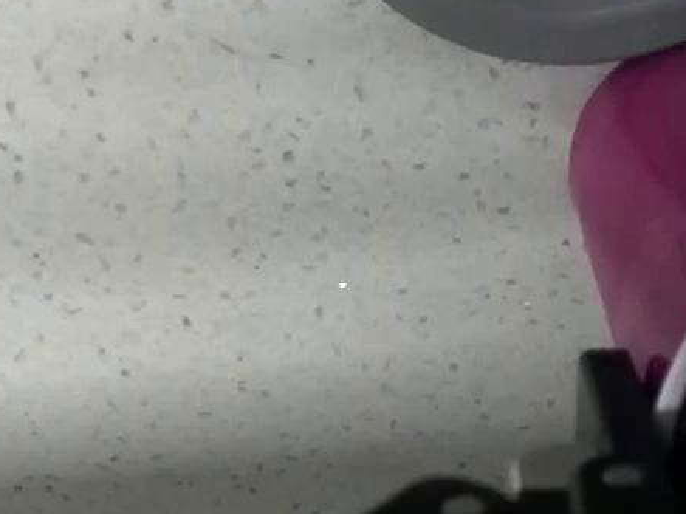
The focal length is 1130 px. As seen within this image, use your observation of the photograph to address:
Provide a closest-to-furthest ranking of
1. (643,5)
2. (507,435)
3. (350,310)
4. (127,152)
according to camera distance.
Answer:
(643,5)
(127,152)
(350,310)
(507,435)

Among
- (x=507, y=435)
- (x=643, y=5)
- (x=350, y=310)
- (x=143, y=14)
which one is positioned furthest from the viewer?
(x=507, y=435)

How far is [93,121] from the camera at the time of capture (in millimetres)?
268

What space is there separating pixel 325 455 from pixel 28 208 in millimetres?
108

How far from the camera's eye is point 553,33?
0.752 feet

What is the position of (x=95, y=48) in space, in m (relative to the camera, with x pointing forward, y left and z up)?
(0.257, 0.054, 0.046)

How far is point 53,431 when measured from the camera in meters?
0.325

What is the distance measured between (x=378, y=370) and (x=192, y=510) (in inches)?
3.11

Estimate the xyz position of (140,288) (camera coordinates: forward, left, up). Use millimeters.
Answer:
(295, 52, -8)

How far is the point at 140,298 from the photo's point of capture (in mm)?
297

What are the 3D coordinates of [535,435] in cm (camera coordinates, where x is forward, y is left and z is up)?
(31.6, -5.5, -5.1)

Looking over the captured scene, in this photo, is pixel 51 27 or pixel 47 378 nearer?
pixel 51 27

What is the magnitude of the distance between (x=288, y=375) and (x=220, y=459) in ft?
0.128

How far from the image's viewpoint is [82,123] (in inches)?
10.57

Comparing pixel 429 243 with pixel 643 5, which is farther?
pixel 429 243

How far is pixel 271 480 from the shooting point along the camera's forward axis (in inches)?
13.08

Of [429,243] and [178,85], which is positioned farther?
[429,243]

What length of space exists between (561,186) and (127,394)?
0.133 meters

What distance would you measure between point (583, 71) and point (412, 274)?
68mm

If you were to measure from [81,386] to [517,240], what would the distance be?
126mm

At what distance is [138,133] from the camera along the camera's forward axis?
269 millimetres

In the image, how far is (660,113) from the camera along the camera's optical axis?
0.653 feet

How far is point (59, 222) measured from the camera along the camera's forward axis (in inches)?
11.18
